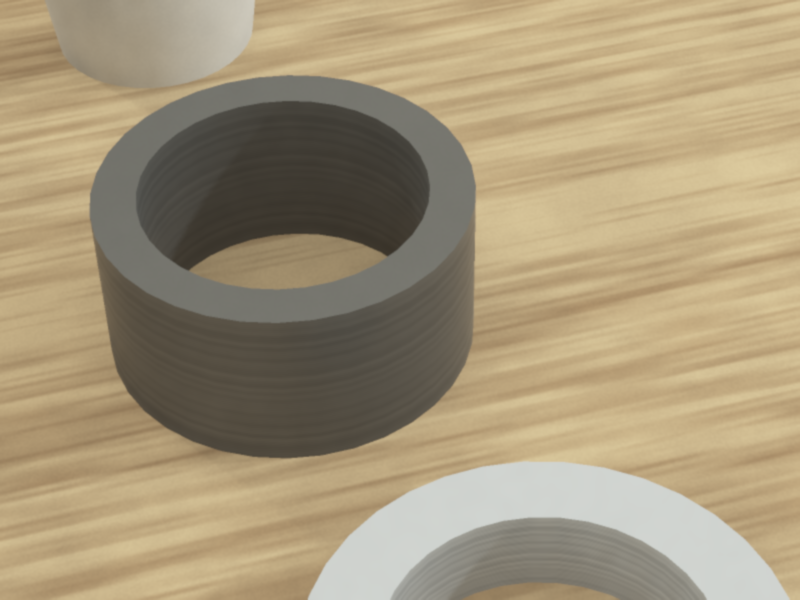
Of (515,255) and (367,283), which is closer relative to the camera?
(367,283)

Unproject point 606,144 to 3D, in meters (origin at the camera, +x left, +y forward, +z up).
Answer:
(-0.063, 0.577, 0.047)

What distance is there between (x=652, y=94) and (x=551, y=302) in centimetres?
10.2

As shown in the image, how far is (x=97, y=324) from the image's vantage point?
522 millimetres

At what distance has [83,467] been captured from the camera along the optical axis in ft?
1.585

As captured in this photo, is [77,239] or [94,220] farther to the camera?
[77,239]

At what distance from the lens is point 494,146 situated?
1.893ft

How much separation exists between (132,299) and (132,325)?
0.033ft

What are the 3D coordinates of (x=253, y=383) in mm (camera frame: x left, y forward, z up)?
(36, 466, -21)

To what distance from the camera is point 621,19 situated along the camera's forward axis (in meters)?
0.626

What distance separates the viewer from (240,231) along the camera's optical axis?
543 mm

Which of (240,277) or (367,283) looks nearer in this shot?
(367,283)

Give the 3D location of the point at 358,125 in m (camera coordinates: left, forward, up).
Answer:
(0.011, 0.515, 0.048)

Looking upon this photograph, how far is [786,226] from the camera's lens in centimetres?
54.8

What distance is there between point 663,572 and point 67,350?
178 millimetres

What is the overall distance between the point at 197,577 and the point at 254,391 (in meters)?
0.048

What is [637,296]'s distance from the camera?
1.729ft

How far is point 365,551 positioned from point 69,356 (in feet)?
0.404

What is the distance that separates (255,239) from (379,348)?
9.3cm

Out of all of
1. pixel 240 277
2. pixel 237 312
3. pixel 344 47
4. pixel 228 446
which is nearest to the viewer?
pixel 237 312

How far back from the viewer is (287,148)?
1.729 ft

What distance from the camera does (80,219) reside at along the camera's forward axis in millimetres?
555

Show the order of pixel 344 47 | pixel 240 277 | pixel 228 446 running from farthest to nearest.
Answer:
pixel 344 47 > pixel 240 277 > pixel 228 446
